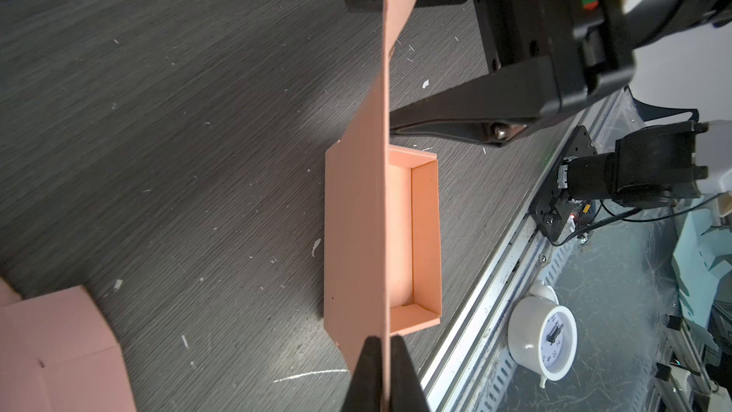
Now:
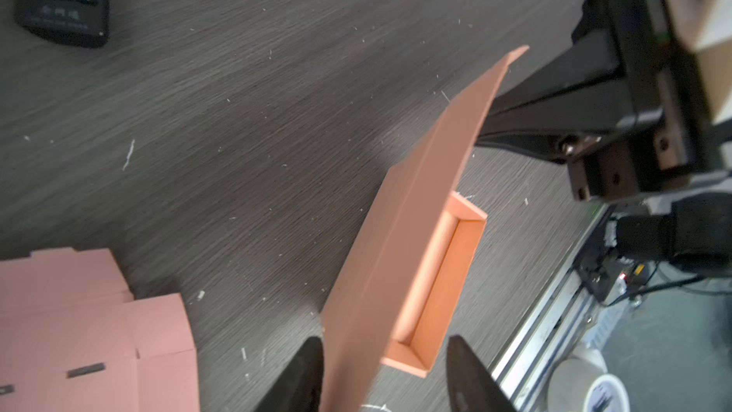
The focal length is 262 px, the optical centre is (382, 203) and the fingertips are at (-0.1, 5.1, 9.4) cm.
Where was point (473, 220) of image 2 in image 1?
[424, 164]
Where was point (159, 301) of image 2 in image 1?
[57, 298]
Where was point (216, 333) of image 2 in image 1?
[146, 324]
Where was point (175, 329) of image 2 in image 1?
[87, 327]
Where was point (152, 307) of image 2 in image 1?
[48, 306]
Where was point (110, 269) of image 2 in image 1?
out of view
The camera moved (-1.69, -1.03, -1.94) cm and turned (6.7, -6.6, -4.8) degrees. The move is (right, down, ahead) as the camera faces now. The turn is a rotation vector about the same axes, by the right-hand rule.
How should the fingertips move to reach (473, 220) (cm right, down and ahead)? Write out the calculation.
Same point in image 1: (424, 164)
Lens distortion: small, but non-square pixels can throw off triangulation
Depth by eye ≈ 28.0 cm
Right of the camera = (x - centre x) · depth / focal length = (473 - 382) · 28.0 / 262 = 9.7 cm
Down from the camera = (y - centre y) · depth / focal length = (220 - 203) · 28.0 / 262 = 1.8 cm
From the fingertips = (right, down, depth) - fingertips = (9.7, 1.8, 28.0) - (-0.1, 5.1, 9.4) = (9.8, -3.3, 18.6) cm
Between the fingers? no
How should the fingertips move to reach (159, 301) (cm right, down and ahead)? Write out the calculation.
Same point in image 1: (57, 298)
Lens distortion: small
Without the rotation = (57, 298) rotated by (-6.7, 6.6, 4.8) degrees = (106, 295)
Parallax in x = 106 - 159 = -53 px
Pixels from centre = 106 - 382 = -276 px
Depth = (focal length · move right - pixels from centre · move ahead) / parallax = (262 · (-1.69) - (-276) · (-1.94)) / (-53) = (-442.78 - 535.44) / (-53) = -978.22 / (-53) = 18.5 cm
Right of the camera ≈ -15.9 cm
Down from the camera ≈ 6.5 cm
From the fingertips = (right, down, depth) - fingertips = (-15.9, 6.5, 18.5) - (-0.1, 5.1, 9.4) = (-15.8, 1.4, 9.1) cm
Between the fingers? no
